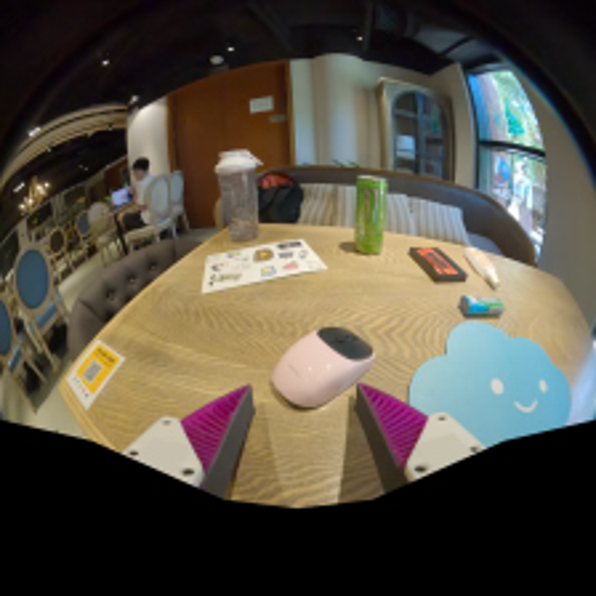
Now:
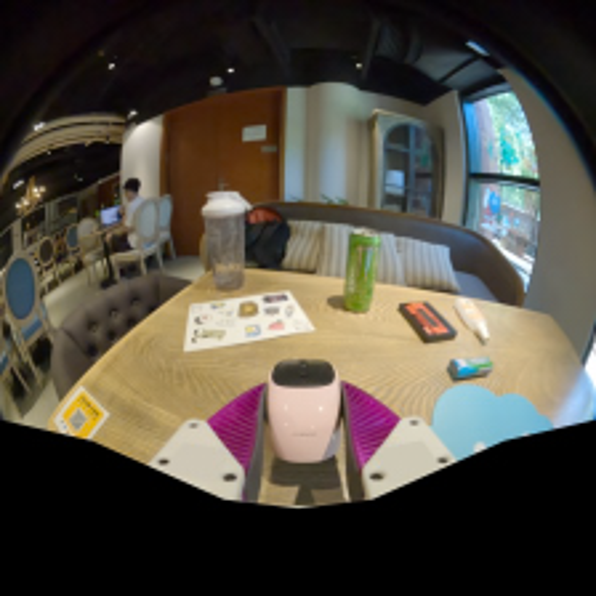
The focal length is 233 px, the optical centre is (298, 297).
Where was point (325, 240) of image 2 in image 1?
[339, 201]
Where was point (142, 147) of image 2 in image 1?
[147, 128]
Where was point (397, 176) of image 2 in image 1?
[408, 141]
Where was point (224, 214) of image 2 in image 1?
[237, 169]
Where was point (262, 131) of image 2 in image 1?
[269, 102]
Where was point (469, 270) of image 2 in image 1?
[482, 232]
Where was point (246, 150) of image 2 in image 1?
[254, 121]
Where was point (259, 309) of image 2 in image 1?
[274, 254]
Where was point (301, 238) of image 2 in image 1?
[315, 200]
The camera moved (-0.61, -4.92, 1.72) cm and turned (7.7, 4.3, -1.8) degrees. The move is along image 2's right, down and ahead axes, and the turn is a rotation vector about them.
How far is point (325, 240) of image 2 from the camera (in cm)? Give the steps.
Match in image 1: (339, 201)
Lens distortion: too large to triangulate
Depth by eye ≈ 126.7 cm
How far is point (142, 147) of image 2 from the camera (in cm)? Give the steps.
Match in image 1: (147, 128)
Lens distortion: too large to triangulate
Depth by eye ≈ 237.6 cm
